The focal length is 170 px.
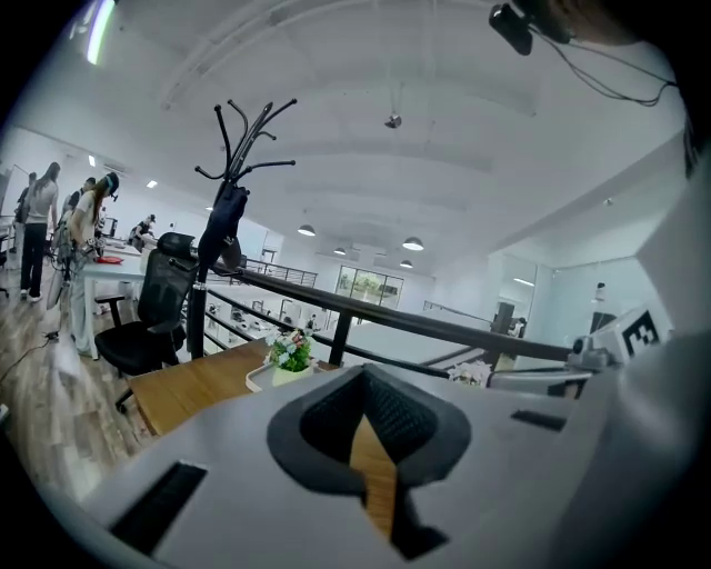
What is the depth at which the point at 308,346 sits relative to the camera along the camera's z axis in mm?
463

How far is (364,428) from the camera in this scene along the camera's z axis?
14.45 inches

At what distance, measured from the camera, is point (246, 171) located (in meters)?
0.440

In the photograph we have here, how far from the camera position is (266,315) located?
90.1 cm

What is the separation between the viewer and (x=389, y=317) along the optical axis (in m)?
0.709

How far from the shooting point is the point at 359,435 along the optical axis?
34.1cm

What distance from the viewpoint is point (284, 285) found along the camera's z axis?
0.833 metres

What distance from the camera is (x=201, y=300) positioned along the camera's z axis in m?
0.451

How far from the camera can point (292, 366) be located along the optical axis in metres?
0.422
